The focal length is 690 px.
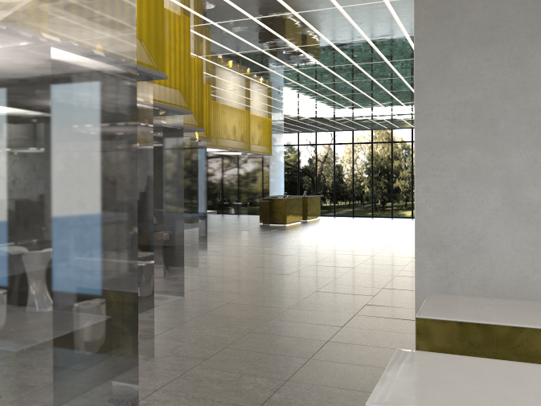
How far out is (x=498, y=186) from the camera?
987 cm

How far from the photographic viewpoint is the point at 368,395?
27.6ft

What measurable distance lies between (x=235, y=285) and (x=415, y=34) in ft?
26.5

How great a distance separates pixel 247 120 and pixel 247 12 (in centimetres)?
1984

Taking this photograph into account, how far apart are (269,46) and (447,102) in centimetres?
889

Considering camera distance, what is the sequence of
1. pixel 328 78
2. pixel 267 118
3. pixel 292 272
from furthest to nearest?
pixel 267 118, pixel 328 78, pixel 292 272

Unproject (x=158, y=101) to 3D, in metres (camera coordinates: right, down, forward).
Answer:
(-2.08, -1.93, 13.01)

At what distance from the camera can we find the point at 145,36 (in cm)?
888

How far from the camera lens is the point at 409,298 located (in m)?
15.5

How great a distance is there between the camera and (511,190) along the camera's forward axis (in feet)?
32.3

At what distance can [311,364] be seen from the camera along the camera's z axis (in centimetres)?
964

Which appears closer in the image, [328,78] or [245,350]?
[245,350]

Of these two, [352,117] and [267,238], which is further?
[352,117]

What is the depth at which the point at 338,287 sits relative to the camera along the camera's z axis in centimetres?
1678

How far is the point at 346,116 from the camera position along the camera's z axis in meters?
39.3

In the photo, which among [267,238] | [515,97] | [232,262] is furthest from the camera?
[267,238]

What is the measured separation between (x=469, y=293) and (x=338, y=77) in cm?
1527

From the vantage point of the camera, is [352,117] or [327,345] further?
[352,117]

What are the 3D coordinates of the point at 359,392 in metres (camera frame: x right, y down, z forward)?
(0.95, 2.17, 8.50)

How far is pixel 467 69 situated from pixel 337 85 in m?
16.6

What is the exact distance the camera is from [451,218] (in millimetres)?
10026

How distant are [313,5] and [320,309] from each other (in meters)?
5.92

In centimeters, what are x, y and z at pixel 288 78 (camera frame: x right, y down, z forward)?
(57, -419, 2401)
